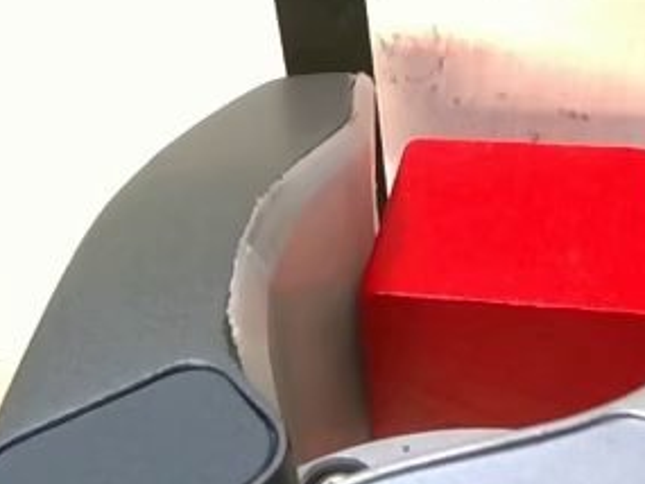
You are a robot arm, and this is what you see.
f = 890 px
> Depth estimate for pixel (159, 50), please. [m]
0.182 m
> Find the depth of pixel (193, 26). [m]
0.176 m
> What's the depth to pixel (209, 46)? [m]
0.178 m
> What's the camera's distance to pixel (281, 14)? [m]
0.170 m
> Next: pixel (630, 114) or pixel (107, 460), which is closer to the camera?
pixel (107, 460)
